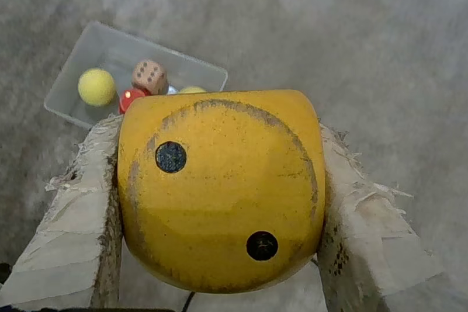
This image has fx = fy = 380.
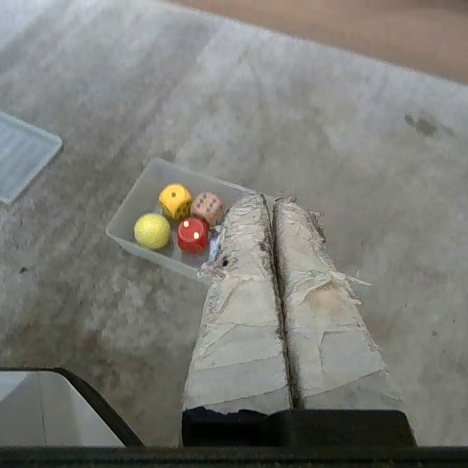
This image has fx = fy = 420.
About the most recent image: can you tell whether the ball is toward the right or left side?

left

